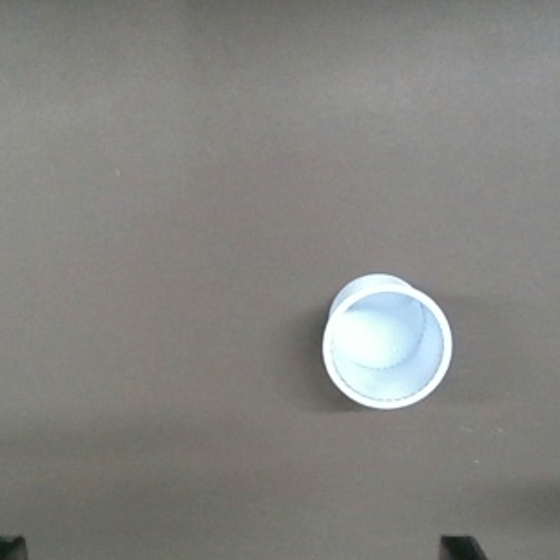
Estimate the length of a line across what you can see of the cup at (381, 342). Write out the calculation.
Actual size ~ 9.5 cm
Edges: (330, 309), (440, 379)
Size in pixels = sqrt((440 - 330)**2 + (379 - 309)**2) = 130 px
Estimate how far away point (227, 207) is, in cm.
58.2
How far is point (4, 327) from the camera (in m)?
0.610
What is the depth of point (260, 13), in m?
0.556
